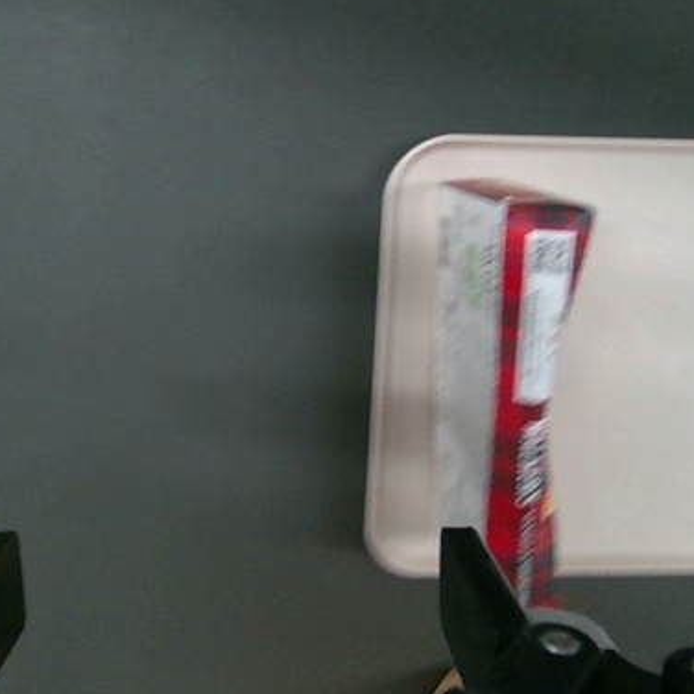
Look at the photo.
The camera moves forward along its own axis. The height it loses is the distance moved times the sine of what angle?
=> 71 degrees
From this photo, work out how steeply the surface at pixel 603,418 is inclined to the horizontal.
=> 1 degree
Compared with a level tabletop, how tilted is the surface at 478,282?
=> 88 degrees
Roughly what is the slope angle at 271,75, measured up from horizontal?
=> 0 degrees
